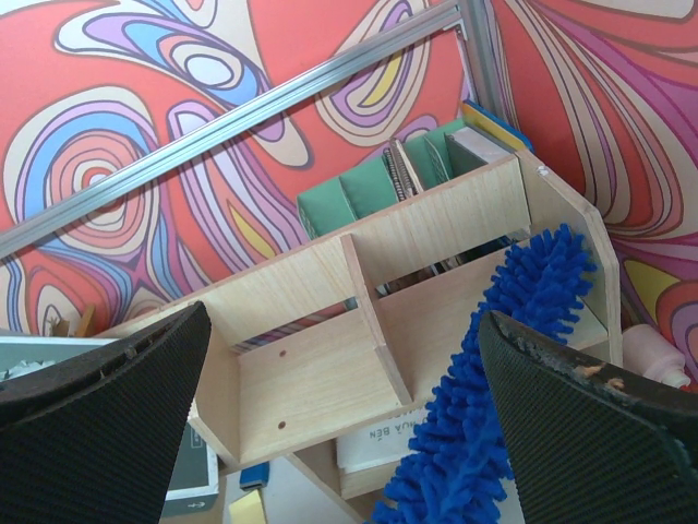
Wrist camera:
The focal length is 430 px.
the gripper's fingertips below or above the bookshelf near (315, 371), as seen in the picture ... above
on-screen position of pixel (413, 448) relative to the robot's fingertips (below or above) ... below
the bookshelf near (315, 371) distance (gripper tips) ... 33.6 cm
